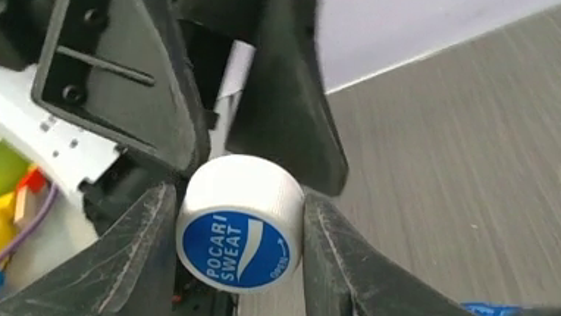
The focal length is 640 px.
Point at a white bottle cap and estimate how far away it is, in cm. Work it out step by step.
Location: (240, 224)
Edge pixels: (240, 155), (240, 293)
Span in the image = 293 - 155 = 138 px
True span: about 3.1 cm
Distance from the camera = focal length * true span / span in the image = 640 * 3.1 / 138 = 14.4 cm
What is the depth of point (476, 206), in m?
0.535
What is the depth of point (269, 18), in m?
0.287
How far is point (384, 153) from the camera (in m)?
0.639
